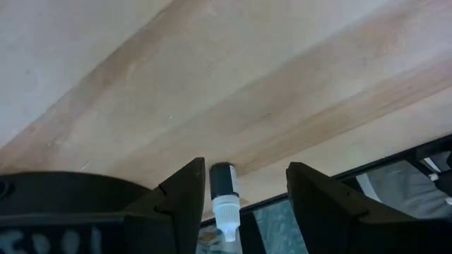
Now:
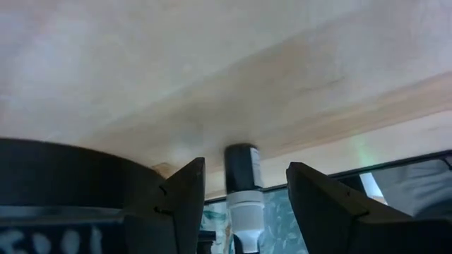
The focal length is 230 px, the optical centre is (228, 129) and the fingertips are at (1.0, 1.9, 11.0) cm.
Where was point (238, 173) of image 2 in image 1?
[220, 183]
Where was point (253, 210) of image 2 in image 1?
[232, 208]
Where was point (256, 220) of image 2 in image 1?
[234, 216]
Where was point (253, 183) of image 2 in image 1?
[232, 189]
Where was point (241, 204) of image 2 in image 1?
[223, 204]
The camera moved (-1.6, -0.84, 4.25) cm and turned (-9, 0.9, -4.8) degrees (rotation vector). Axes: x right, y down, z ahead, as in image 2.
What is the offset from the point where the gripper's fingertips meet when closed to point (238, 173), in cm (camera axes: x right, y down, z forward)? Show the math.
Match in image 1: (220, 183)
Lens distortion: small
With the camera's turn undone = (220, 183) rotated by (9, -0.9, 4.8) degrees = (214, 145)
Parallax in y = 145 − 173 = -28 px
Pixels from centre = 145 − 129 = 16 px
Depth = (focal length × move down − pixels from centre × move ahead) ÷ parallax = (230 × (-0.84) − 16 × 4.25) ÷ (-28) = (-193.2 − 68) ÷ (-28) = -261.2 ÷ (-28) = 9.3 cm
Right of the camera = (x − centre x) × depth ÷ focal length = (238 − 228) × 9.3 ÷ 230 = 0.4 cm
Down from the camera = (y − centre y) × depth ÷ focal length = (173 − 129) × 9.3 ÷ 230 = 1.8 cm
Offset = (right, down, depth) − fingertips = (0.4, 1.8, 9.3) − (1.0, 1.9, 11.0) = (-0.6, -0.1, -1.7) cm
Is that point where the fingertips would close? yes
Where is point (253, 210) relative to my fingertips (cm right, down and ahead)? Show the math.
Match in image 1: (232, 208)
Lens distortion: small
With the camera's turn undone = (232, 208) rotated by (9, -0.9, 4.8) degrees = (223, 169)
Parallax in y = 169 − 210 = -41 px
Pixels from centre = 169 − 129 = 40 px
Depth = (focal length × move down − pixels from centre × move ahead) ÷ parallax = (230 × (-0.84) − 40 × 4.25) ÷ (-41) = (-193.2 − 170) ÷ (-41) = -363.2 ÷ (-41) = 8.9 cm
Right of the camera = (x − centre x) × depth ÷ focal length = (253 − 228) × 8.9 ÷ 230 = 1.0 cm
Down from the camera = (y − centre y) × depth ÷ focal length = (210 − 129) × 8.9 ÷ 230 = 3.1 cm
Offset = (right, down, depth) − fingertips = (1.0, 3.1, 8.9) − (1.0, 1.9, 11.0) = (0.0, 1.2, -2.1) cm
Is that point where the fingertips would close? yes
